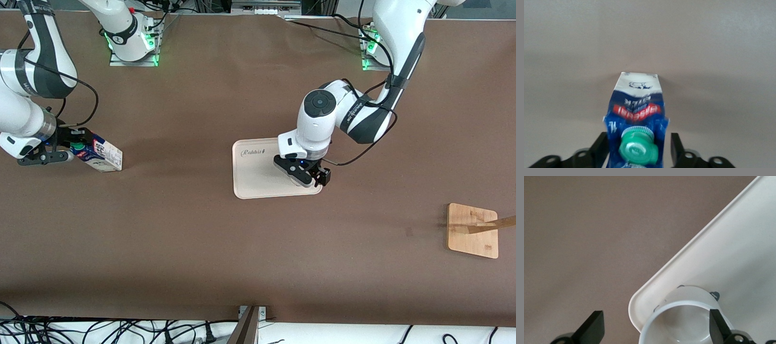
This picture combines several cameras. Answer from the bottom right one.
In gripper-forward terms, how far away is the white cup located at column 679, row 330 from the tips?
0.078 m
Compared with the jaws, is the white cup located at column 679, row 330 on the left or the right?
Right
